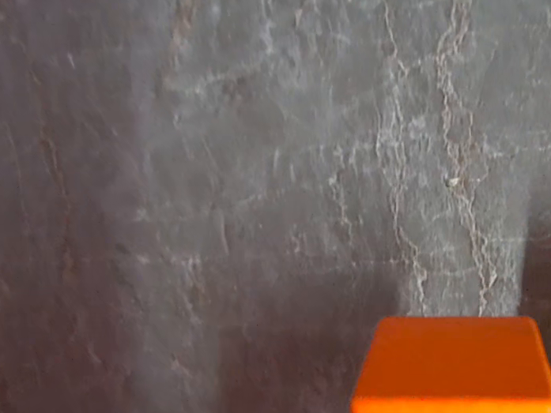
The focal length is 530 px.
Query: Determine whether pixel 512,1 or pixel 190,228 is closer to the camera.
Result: Pixel 512,1.
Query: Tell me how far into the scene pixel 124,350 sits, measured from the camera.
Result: 7.2in.
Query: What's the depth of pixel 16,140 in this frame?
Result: 7.5in.
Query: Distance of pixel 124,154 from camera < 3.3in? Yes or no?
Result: No.
